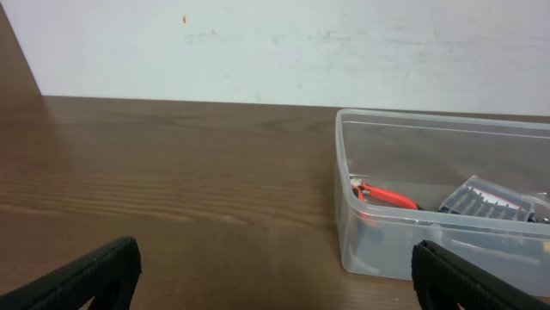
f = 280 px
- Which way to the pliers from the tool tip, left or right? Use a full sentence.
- Aligning the TCP with the pliers requires a shift to the right.
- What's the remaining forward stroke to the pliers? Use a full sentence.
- Ignoring sideways offset, the pliers are ahead of the fingertips along the gripper's axis by 23.8 cm.
